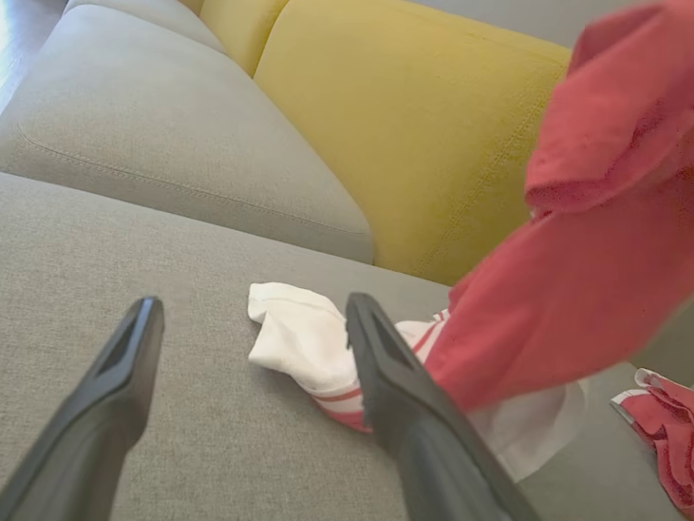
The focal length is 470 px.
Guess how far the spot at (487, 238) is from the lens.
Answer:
74.5 cm.
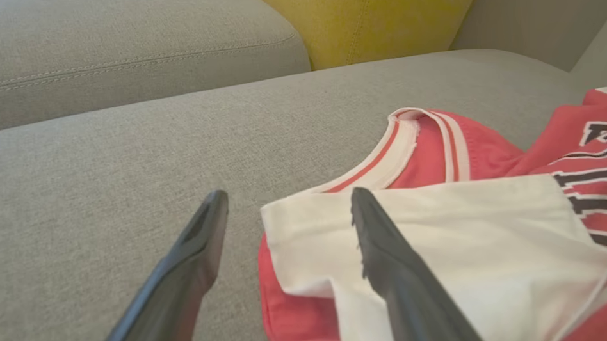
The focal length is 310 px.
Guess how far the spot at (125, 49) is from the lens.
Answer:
36.4 cm.
